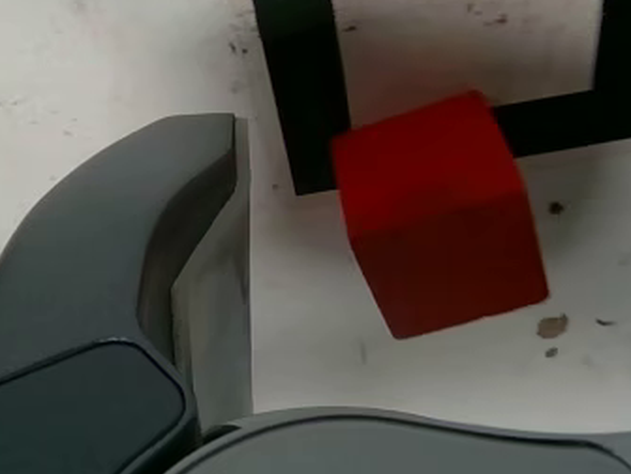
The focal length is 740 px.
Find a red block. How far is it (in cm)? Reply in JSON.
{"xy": [438, 213], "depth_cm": 16.2}
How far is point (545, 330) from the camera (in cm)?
25.1
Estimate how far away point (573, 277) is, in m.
0.23
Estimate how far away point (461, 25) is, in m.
0.17
